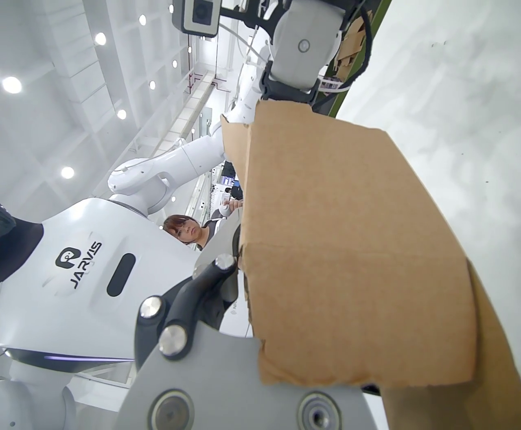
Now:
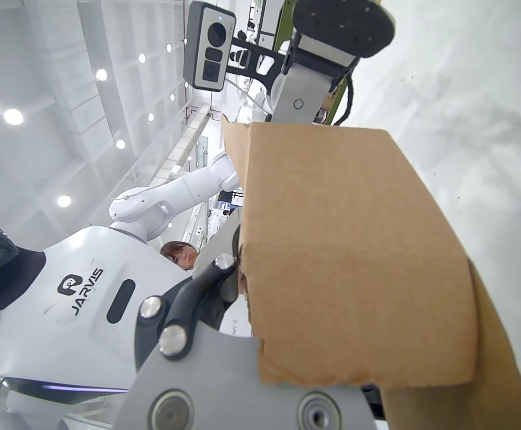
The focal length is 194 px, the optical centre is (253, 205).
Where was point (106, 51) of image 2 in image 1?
[104, 13]
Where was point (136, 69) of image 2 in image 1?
[137, 33]
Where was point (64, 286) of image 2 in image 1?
[62, 259]
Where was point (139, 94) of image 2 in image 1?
[140, 60]
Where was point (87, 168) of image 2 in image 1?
[89, 139]
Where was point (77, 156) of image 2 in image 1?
[78, 126]
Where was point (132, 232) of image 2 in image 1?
[132, 205]
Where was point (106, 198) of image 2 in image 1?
[109, 170]
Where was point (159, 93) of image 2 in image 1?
[161, 59]
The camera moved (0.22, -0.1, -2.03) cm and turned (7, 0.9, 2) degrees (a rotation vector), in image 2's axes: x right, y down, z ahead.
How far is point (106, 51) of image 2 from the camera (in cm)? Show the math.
Same point in image 1: (104, 13)
Lens distortion: too large to triangulate
Depth ≈ 370.7 cm
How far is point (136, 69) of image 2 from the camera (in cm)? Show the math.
Same point in image 1: (137, 33)
Lens distortion: too large to triangulate
Depth ≈ 454.0 cm
